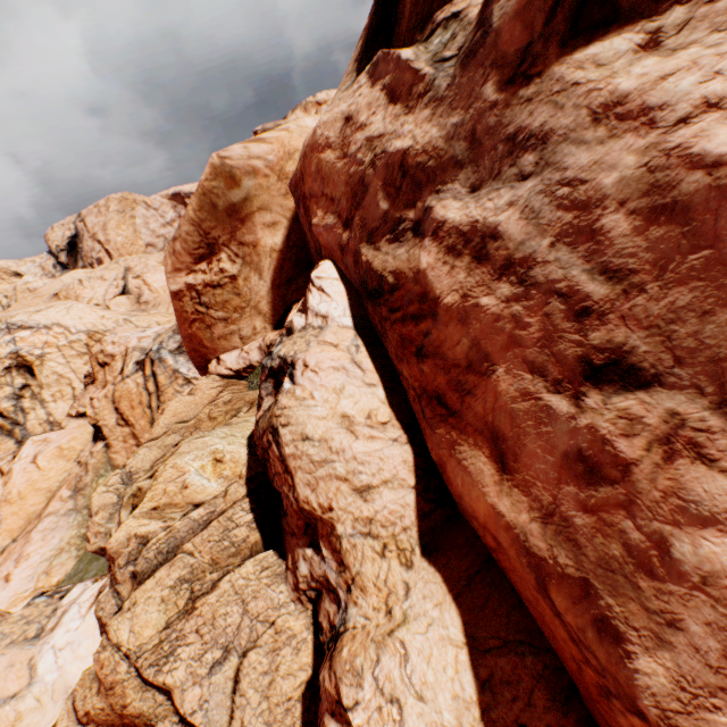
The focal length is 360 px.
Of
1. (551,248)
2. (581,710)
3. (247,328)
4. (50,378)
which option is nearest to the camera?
(551,248)

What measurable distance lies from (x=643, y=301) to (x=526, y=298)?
544 mm

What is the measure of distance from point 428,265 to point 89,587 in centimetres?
940

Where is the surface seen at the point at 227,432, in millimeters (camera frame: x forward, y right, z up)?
(4367, -1631, -826)

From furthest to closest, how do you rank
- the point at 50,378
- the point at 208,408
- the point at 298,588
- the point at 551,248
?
the point at 50,378, the point at 208,408, the point at 298,588, the point at 551,248

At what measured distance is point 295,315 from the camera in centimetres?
374

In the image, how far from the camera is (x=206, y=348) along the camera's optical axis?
19.1 ft

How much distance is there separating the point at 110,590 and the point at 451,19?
21.3ft

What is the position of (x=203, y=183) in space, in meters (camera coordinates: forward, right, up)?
(5.00, -2.19, 2.47)

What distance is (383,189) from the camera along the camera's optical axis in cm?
322

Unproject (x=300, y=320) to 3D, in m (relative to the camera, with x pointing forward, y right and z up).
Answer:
(3.67, -0.64, 0.43)

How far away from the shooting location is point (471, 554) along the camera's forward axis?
8.39ft

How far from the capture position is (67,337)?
109 feet

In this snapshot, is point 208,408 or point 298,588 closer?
point 298,588

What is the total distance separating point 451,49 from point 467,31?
6.0 inches

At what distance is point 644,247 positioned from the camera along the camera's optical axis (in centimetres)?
162

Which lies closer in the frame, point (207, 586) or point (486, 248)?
point (486, 248)

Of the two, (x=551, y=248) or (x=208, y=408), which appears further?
(x=208, y=408)

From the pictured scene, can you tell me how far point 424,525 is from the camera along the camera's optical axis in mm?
2814

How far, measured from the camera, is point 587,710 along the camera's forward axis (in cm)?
208

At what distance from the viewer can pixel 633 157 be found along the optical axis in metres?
1.70

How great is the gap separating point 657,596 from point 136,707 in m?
4.48

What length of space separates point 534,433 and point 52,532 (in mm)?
26155
